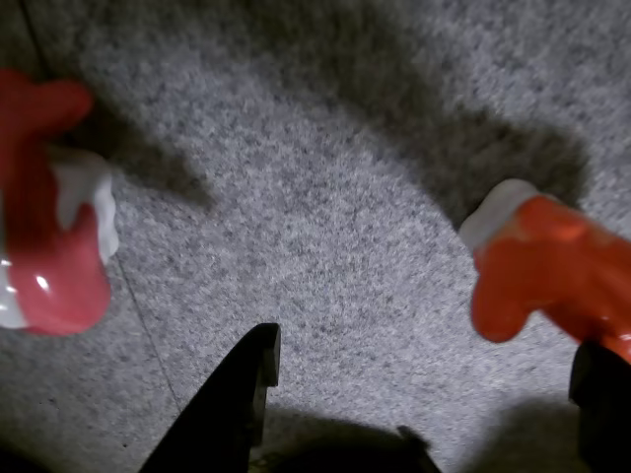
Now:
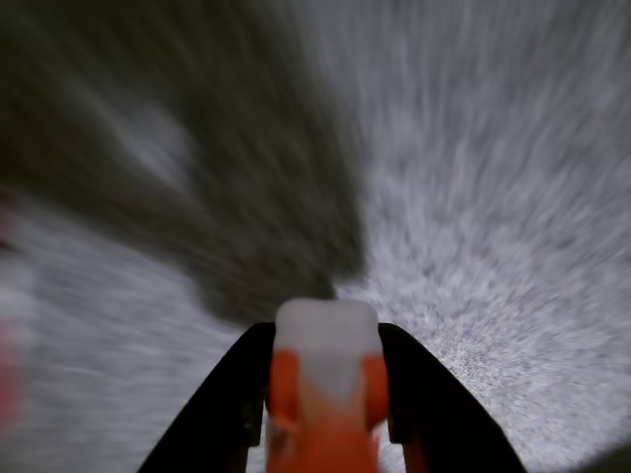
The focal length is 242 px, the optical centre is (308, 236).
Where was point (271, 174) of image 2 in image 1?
moved
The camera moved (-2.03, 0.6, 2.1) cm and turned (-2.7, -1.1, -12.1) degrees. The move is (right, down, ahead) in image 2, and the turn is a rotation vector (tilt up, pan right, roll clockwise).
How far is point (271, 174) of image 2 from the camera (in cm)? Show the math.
Match in image 1: it moved, so can't triangulate
Estimated depth ≈ 9.2 cm
